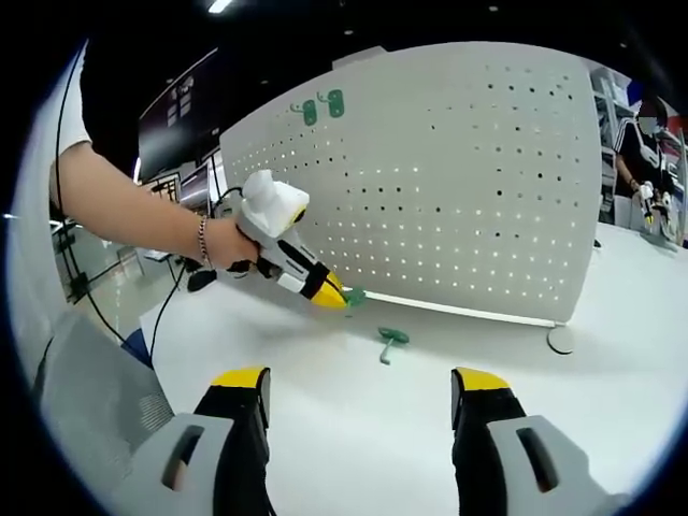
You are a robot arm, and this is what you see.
Work out how far the white pegboard at [452, 183] is from the camera's viewpoint. Report lengths in inches. Format: JSON
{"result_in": 9.6}
How far off is the spot at pixel [443, 160] from whoever took this picture? Report lengths in inches. Format: JSON
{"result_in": 9.3}
The spot at pixel [368, 245] vs the spot at pixel [315, 398]: how much deeper into the scene is the first? Report lengths in inches. Format: JSON
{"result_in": 5.2}
need distance the white pegboard at [452, 183] to the spot at pixel [263, 155]
Report lengths in inches. Format: JSON
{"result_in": 13.6}
distance camera the spot at pixel [381, 156]
Report lengths in inches. Format: JSON
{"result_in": 10.8}
Estimate the camera's range to the spot at pixel [387, 151]. Report lengths in inches. Format: JSON
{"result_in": 10.5}
Identify the one closer to the camera: the spot at pixel [263, 155] or the spot at pixel [396, 389]. Format: JSON
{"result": "spot at pixel [396, 389]"}
